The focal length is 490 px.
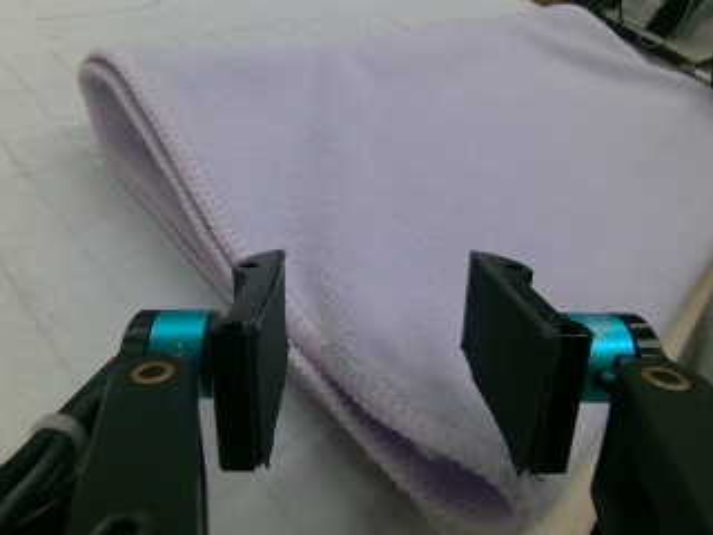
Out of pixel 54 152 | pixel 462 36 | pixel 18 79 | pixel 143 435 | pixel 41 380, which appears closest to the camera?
pixel 143 435

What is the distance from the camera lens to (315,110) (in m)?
0.20

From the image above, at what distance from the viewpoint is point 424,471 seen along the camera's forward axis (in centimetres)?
9.5

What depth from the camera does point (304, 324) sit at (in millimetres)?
109

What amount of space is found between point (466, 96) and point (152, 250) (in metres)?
0.18

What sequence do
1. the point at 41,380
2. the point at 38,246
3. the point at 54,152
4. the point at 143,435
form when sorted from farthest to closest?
the point at 54,152 → the point at 38,246 → the point at 41,380 → the point at 143,435

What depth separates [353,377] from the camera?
0.10 meters

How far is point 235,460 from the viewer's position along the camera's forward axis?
0.237ft

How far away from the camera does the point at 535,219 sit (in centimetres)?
20.0

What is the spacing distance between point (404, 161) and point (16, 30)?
18.0cm

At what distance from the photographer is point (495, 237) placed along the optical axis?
0.604 feet

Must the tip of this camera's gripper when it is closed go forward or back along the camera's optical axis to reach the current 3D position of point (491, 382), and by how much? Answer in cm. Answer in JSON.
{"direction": "back", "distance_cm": 2.5}

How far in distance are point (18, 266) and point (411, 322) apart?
108mm

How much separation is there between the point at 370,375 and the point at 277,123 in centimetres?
12.0

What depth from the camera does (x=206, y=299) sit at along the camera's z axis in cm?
13.3

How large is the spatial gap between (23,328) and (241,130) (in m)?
0.10

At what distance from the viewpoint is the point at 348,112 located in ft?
0.68

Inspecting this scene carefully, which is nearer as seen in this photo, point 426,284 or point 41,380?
point 41,380

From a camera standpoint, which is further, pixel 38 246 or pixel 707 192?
pixel 707 192

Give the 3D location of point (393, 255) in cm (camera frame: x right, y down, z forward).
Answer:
(1.2, -0.4, 16.1)

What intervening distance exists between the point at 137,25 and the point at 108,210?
0.449 ft

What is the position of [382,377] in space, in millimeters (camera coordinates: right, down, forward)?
(5, 23, 104)

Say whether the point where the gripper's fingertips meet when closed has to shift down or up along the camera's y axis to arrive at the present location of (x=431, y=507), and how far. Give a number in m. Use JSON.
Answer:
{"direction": "down", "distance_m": 0.038}

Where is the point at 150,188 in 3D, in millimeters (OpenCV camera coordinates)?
(-66, -25, 150)

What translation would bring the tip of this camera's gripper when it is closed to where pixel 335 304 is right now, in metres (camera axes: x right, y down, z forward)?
(-0.009, 0.002, 0.010)

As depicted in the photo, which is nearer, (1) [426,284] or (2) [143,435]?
(2) [143,435]

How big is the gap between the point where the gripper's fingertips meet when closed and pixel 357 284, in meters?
0.02
